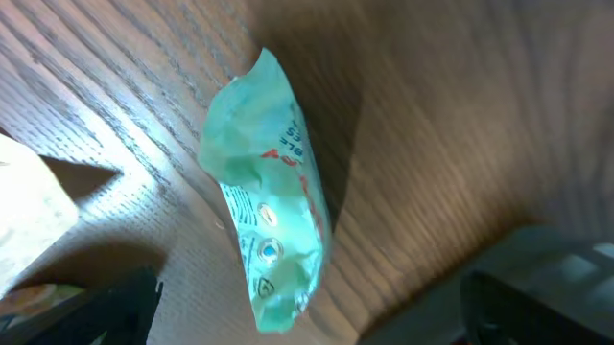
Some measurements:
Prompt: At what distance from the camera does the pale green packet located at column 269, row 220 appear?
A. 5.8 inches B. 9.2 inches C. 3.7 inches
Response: A

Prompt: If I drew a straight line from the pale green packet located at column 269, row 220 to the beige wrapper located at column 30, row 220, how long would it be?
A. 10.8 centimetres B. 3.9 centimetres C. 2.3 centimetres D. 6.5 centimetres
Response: A

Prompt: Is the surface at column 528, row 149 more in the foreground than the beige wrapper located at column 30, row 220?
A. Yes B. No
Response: B

